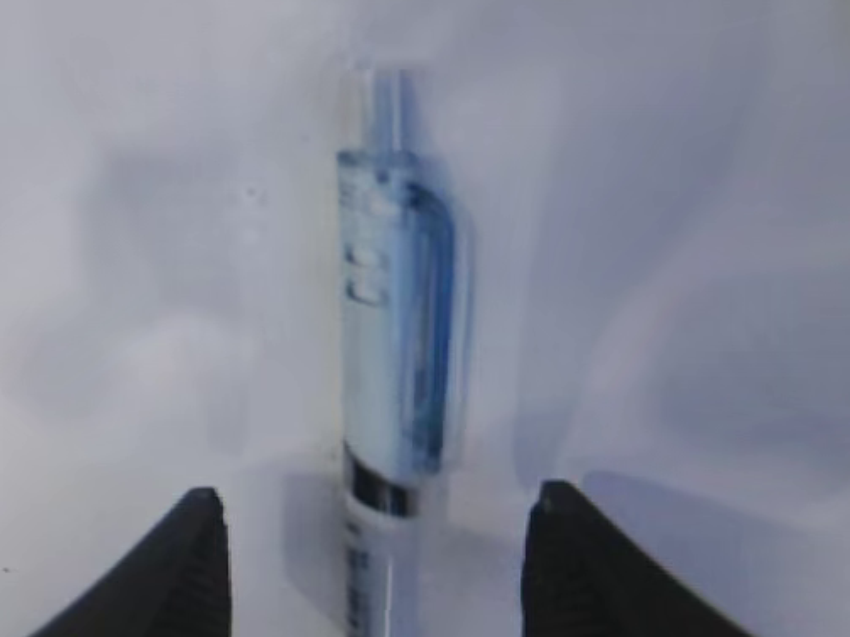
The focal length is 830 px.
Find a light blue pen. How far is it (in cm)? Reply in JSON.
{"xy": [396, 223], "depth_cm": 10.9}
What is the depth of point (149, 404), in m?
0.13
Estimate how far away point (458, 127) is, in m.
0.11
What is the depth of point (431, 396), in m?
0.12
